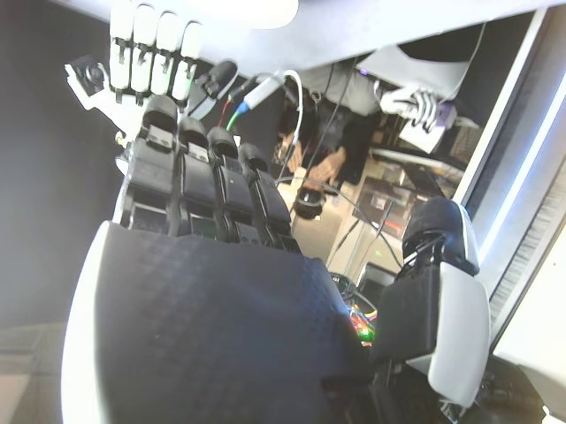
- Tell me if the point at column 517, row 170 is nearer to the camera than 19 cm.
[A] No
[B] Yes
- [A] No
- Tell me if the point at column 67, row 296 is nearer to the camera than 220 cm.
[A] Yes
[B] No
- [A] Yes
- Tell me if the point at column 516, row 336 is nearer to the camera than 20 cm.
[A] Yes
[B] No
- [B] No
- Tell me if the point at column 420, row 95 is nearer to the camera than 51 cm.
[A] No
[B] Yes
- [A] No
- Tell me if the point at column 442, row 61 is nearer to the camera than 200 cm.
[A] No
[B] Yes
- [B] Yes
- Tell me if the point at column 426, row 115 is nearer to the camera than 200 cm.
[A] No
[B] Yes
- [B] Yes
